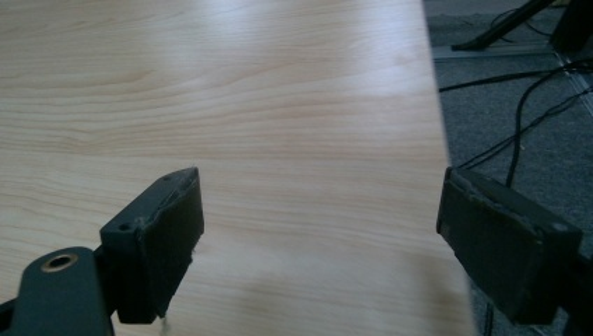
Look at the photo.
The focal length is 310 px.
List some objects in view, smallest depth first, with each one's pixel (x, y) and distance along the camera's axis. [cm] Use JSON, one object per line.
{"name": "black cable", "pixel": [562, 107], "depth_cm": 100.0}
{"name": "black cable", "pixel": [518, 114], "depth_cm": 100.7}
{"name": "black cable", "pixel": [574, 66], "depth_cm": 109.4}
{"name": "black metal stand leg", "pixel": [480, 39], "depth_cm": 119.5}

